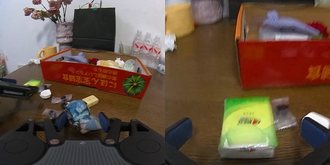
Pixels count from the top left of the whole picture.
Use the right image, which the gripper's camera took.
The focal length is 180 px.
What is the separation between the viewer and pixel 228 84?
249 millimetres

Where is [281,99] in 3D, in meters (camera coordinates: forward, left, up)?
(0.212, -0.041, -0.021)

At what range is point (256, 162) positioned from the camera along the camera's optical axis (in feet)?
0.488

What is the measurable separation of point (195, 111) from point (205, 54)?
0.522ft

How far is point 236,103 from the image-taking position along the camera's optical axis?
18.3 cm

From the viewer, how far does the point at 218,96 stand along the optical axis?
22.9 cm

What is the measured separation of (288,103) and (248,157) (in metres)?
0.085

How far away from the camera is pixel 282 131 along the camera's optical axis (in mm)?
176

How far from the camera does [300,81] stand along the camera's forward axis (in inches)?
8.96

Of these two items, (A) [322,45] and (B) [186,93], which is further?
(B) [186,93]

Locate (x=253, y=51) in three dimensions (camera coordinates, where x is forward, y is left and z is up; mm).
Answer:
(199, -7, 36)

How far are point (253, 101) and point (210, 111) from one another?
56 mm

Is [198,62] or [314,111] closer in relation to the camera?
[314,111]

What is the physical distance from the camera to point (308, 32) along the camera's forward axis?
27.3cm

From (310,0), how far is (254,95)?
0.380 meters

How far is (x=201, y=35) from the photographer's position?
1.423ft
